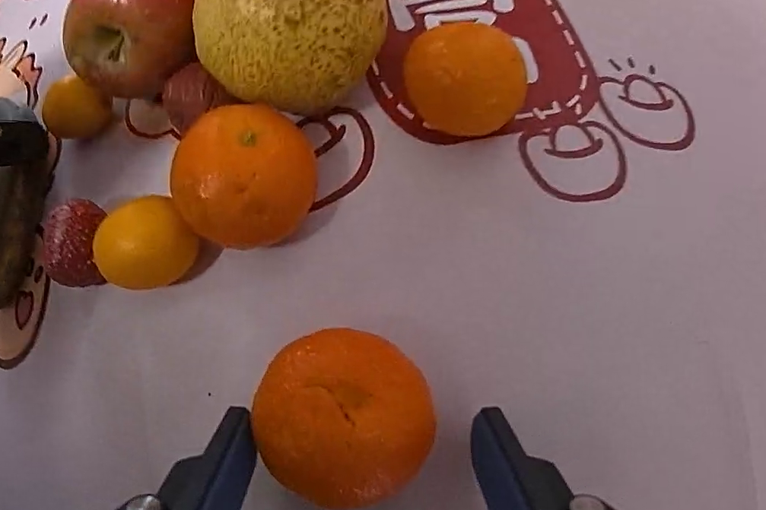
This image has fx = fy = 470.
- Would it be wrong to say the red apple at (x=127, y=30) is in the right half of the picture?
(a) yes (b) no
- a
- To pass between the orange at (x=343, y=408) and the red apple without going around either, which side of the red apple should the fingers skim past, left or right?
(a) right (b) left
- a
